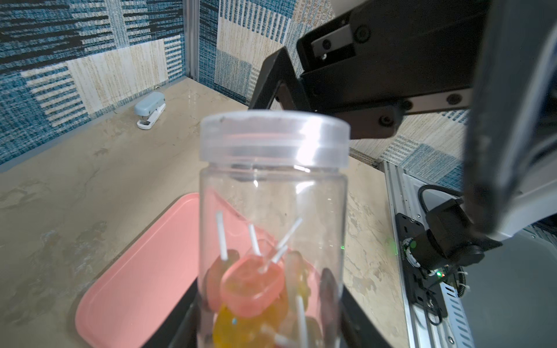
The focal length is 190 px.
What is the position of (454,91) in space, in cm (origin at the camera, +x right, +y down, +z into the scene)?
(8.9, -3.5, 9.3)

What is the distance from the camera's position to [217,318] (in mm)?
63

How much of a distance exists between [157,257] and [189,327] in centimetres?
27.7

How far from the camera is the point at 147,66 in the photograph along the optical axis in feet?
1.756

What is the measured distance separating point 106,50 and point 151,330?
0.516m

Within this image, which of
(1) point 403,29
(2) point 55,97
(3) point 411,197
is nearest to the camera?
(1) point 403,29

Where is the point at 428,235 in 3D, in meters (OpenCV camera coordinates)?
(0.307, 0.120, 0.375)

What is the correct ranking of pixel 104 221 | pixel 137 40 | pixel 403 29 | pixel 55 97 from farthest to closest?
pixel 137 40 > pixel 55 97 > pixel 104 221 > pixel 403 29

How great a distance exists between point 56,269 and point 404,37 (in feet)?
1.390

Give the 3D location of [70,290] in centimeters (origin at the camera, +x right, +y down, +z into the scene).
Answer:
(-25.3, 14.5, 24.7)

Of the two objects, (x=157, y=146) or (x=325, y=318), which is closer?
(x=325, y=318)

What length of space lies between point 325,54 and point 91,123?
0.520 m

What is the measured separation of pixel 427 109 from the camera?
10.5 cm

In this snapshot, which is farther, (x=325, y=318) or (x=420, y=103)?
(x=420, y=103)

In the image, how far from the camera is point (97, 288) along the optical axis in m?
0.251

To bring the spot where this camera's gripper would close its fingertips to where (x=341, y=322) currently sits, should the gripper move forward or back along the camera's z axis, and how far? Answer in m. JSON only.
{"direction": "back", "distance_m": 0.028}

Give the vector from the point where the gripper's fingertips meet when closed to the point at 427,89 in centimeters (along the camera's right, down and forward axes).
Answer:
(8.0, -8.8, 0.3)

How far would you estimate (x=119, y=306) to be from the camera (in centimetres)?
24.6

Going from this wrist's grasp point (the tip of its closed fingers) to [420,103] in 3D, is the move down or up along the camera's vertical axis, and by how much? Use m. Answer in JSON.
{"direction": "up", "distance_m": 0.083}

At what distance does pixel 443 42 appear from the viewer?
85 millimetres

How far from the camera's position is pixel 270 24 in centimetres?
53.4

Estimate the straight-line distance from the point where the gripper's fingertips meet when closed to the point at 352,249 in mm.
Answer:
353

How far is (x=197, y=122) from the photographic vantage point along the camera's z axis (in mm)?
518

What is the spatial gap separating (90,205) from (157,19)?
0.460 metres

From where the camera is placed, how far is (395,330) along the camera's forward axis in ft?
1.035

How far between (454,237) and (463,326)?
16.0cm
